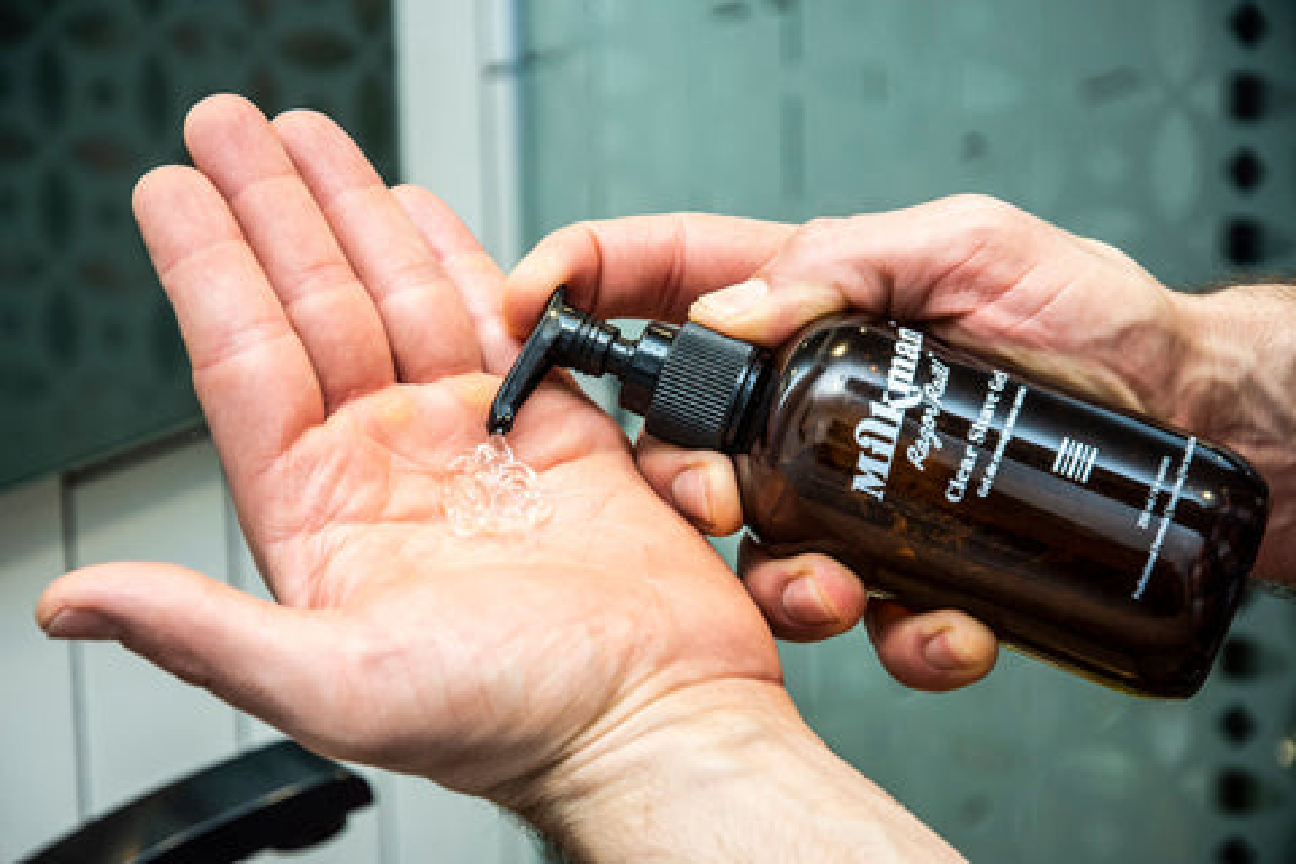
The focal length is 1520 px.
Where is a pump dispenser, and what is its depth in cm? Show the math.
Location: (951, 484)
Edge pixels: (535, 328), (1243, 587)
Apparent span = √((1243 - 535)² + (587 - 328)²) = 754 px
Actual span ≈ 16.5 cm
Depth = focal length × actual span / apparent span = 1520 × 16.5 / 754 = 33.3 cm
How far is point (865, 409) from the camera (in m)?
0.331
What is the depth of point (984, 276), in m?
0.385
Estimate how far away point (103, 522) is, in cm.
49.7
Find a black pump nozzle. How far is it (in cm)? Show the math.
Location: (649, 373)
Edge pixels: (519, 355), (765, 395)
Apparent span = √((765 - 519)² + (395 - 355)²) = 249 px
Actual span ≈ 5.9 cm
Depth = focal length × actual span / apparent span = 1520 × 5.9 / 249 = 36.0 cm
